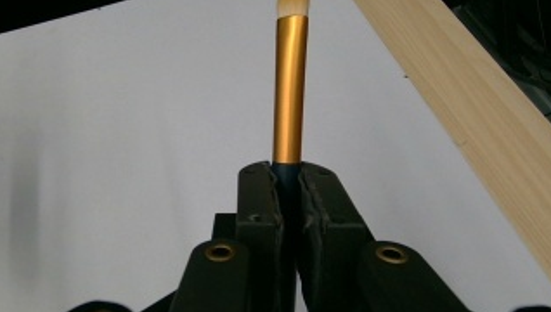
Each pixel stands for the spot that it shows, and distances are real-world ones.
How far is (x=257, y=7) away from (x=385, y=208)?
0.777ft

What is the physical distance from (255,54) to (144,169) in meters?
0.15

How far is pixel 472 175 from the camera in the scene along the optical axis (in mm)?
301

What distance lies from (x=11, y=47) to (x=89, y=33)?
8.0 cm

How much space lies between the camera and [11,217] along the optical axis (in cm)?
27.3

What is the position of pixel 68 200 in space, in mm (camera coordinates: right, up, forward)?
(-162, -34, 280)

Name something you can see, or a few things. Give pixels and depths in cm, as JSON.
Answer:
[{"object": "makeup brush", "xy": [291, 87], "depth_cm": 9.3}]

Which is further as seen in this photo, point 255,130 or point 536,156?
point 536,156

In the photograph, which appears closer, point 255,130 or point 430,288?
point 430,288

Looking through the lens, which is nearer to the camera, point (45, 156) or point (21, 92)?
point (45, 156)

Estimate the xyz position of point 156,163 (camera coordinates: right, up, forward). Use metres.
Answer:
(-0.096, -0.006, 0.297)

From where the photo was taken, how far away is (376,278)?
65 mm

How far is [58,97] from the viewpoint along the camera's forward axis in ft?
1.08

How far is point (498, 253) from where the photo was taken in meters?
0.27

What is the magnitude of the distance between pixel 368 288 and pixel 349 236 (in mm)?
11

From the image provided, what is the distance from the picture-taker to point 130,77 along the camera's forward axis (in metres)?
0.34

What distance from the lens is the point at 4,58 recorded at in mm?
354

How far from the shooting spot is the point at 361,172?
298 millimetres
